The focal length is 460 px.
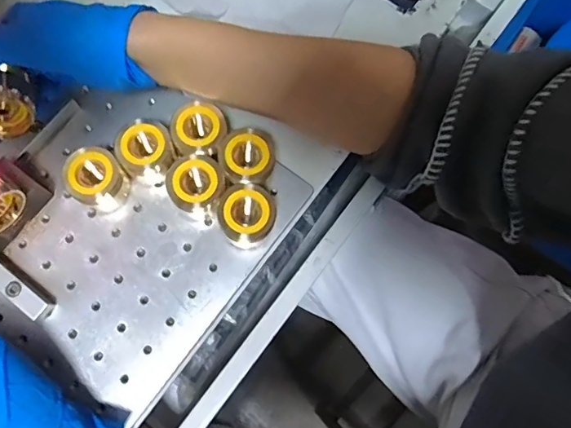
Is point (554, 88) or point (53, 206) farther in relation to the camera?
point (53, 206)

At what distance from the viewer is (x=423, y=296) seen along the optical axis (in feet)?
1.629

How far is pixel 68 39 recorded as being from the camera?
29.3 centimetres

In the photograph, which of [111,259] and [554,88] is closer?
[554,88]

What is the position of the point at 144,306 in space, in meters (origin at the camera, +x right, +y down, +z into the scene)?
(-0.103, 0.068, 0.332)

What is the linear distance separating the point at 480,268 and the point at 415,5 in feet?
0.920

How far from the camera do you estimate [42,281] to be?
330mm

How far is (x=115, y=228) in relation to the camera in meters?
0.343

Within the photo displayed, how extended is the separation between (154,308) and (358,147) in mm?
195

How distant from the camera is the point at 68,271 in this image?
1.093 ft

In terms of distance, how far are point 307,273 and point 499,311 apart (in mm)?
240

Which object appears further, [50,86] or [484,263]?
[484,263]

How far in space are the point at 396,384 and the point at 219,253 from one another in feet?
1.051

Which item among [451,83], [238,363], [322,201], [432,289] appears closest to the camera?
[451,83]

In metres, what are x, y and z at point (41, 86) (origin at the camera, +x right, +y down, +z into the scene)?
(-0.177, -0.092, 0.322)

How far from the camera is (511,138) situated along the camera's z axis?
0.974 feet

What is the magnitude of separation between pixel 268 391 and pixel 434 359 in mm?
592

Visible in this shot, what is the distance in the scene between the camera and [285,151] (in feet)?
1.248

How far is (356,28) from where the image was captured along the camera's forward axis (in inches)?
16.10

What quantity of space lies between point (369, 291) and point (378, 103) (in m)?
0.240

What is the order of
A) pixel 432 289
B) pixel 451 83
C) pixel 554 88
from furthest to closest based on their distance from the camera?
pixel 432 289 → pixel 451 83 → pixel 554 88

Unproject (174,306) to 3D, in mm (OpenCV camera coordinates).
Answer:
(-81, 68, 334)

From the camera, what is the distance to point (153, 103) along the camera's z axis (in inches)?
14.57
